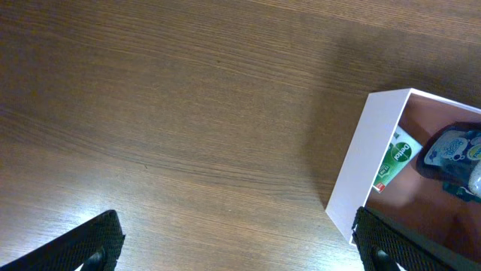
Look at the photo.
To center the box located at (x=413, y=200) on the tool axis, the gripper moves 26.3 cm right and 17.8 cm down.
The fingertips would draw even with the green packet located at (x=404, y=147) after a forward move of 22.2 cm.
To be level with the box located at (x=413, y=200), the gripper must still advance 21.8 cm.
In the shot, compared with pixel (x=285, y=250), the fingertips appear higher.
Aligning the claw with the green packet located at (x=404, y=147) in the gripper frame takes 22.4 cm right and 8.7 cm down.
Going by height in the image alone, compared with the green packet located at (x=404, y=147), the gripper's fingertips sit lower.
